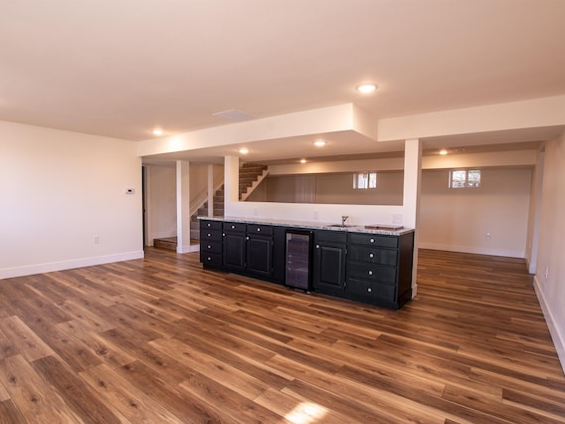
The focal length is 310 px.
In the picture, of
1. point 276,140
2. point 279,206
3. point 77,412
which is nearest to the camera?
point 77,412

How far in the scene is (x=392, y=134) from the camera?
4.00 meters

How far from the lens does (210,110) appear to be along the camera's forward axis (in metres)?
3.82

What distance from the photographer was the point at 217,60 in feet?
7.81

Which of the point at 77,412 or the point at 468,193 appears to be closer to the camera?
the point at 77,412

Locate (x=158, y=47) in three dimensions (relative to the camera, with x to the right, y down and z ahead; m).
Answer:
(-0.87, -1.15, 2.19)

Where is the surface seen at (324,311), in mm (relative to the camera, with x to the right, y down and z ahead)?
(487, 1136, 3579)

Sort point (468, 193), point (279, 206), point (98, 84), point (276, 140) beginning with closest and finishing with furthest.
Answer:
1. point (98, 84)
2. point (276, 140)
3. point (279, 206)
4. point (468, 193)

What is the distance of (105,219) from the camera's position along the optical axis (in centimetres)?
582

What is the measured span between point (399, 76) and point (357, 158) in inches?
181

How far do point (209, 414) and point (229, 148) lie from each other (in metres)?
3.86

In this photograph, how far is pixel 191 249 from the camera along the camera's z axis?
717 centimetres

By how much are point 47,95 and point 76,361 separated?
269 centimetres

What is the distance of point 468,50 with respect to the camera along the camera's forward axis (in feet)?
7.04

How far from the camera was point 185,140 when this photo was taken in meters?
5.24

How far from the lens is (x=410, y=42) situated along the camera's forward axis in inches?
80.9

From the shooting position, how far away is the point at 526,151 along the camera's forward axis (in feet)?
18.8

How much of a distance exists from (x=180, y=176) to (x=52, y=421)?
551 cm

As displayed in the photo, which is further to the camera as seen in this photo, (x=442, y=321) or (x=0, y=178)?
(x=0, y=178)

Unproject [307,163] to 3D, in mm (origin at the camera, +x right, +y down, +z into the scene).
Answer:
(647, -1224, 7908)

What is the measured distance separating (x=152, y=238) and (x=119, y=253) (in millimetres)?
1999

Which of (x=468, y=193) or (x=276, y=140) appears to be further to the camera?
(x=468, y=193)

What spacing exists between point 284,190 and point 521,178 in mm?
6094
